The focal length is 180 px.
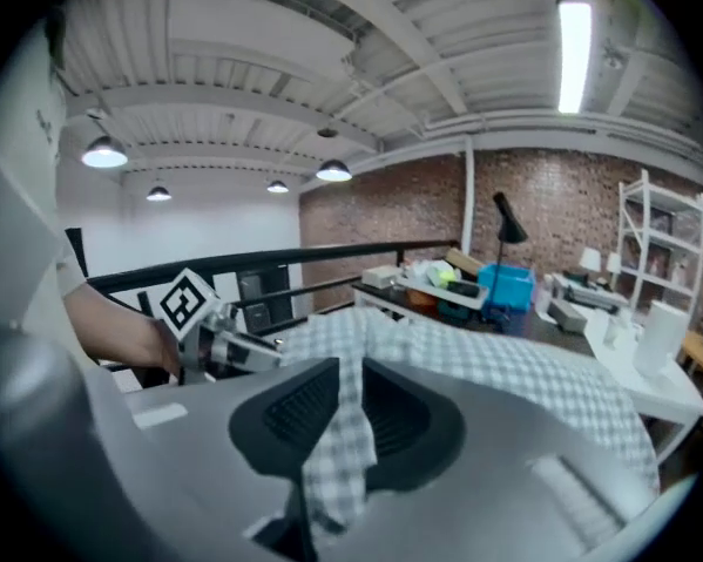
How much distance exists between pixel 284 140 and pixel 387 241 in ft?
10.486

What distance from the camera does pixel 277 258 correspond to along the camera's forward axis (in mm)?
805

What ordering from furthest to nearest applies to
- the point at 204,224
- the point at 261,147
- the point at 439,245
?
the point at 204,224 > the point at 261,147 > the point at 439,245

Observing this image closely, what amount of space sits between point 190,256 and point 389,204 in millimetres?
5727

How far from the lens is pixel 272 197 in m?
5.456

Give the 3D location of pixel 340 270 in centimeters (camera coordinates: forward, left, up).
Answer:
(498.7, 29.9, 30.1)

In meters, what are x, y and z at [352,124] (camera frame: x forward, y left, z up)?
(2.563, -0.029, 2.836)

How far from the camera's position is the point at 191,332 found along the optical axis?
16.0cm

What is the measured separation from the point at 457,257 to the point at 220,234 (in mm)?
6111

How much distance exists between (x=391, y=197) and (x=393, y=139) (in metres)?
1.272

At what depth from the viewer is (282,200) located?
571.3 cm

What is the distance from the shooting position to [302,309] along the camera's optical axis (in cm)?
666.9

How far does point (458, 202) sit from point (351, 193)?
2.600 metres

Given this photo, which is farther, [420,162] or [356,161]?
[356,161]

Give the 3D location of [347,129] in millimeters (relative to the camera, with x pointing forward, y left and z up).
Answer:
(2552, 56, 2699)

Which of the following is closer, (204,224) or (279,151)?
(279,151)

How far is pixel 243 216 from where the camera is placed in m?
4.980

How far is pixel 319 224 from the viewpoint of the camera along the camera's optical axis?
213.92 inches

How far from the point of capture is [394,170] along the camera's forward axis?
3.078m

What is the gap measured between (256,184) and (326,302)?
4.602 m

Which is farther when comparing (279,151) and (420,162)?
(279,151)

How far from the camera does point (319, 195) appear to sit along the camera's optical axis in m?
5.159

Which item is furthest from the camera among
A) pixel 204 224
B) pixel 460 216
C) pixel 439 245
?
pixel 204 224
